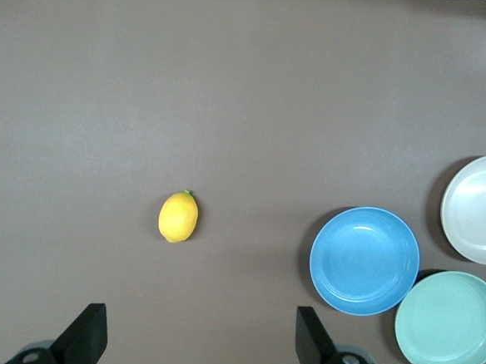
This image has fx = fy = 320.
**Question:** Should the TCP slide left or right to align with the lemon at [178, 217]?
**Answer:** Left

